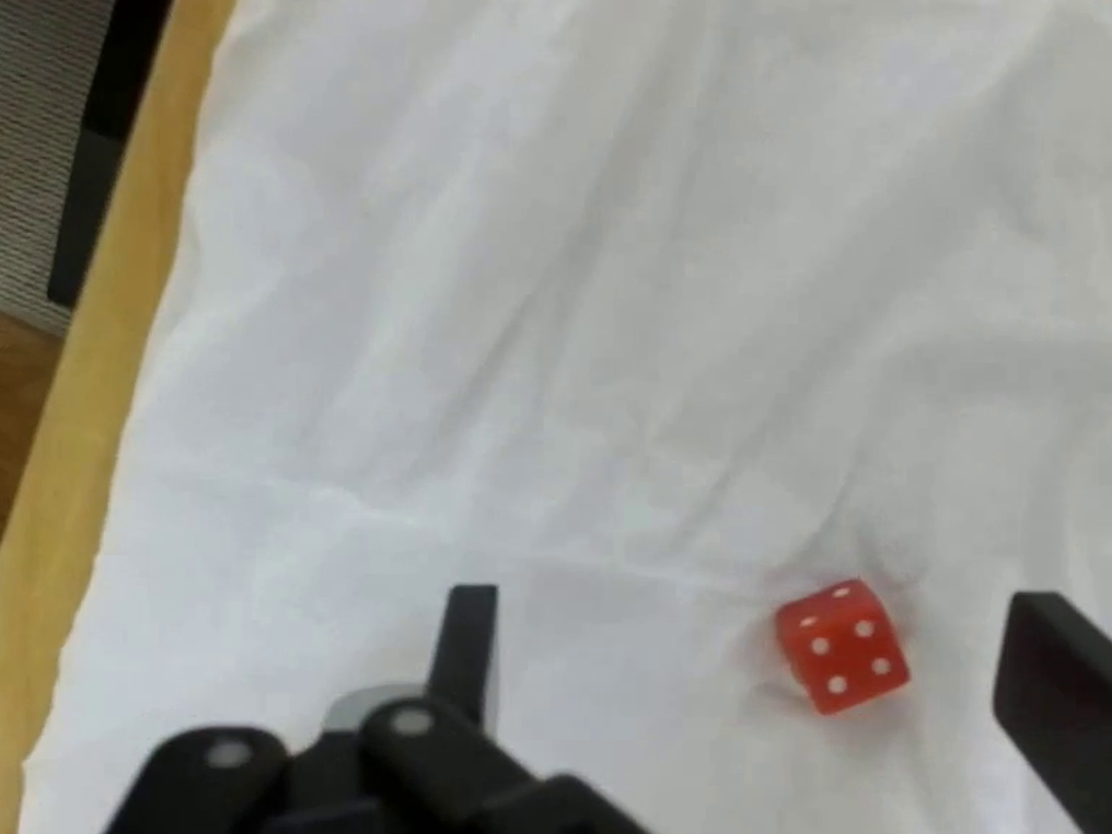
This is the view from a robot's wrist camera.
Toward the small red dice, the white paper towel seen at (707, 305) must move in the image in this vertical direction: down.
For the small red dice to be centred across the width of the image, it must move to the left.
